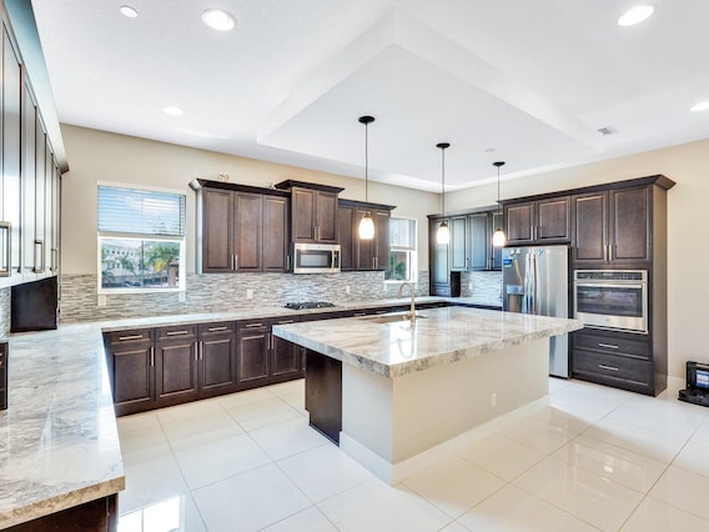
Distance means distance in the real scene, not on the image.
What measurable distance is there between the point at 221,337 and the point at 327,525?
2491 mm

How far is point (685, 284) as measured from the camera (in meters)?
4.46

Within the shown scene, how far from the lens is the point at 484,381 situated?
3230 mm

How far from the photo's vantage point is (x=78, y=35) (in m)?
2.30

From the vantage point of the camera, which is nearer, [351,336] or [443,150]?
[351,336]

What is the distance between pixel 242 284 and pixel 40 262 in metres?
2.90

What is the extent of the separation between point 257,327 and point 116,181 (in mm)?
2251

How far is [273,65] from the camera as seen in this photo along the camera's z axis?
268 cm

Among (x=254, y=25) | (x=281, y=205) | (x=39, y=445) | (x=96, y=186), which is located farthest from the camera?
(x=281, y=205)

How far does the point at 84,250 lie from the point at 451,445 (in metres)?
4.06

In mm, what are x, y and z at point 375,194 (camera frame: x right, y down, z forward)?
(359, -1273, 6505)

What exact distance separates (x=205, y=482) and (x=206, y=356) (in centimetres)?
170

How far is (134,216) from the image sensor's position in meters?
4.15

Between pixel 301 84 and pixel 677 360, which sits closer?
pixel 301 84

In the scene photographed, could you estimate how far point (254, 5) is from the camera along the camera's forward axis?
6.75 ft

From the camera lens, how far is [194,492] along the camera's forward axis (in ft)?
7.71

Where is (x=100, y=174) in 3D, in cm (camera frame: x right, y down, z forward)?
(-275, -99, 390)

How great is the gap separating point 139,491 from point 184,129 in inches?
131

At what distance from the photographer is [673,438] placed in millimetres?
3196

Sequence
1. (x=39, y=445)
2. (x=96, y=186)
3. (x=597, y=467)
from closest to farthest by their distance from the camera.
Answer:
1. (x=39, y=445)
2. (x=597, y=467)
3. (x=96, y=186)

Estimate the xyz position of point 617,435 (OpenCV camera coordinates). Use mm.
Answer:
(2296, 1480, 3257)

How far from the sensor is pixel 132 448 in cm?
290

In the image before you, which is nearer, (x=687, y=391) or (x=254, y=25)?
(x=254, y=25)
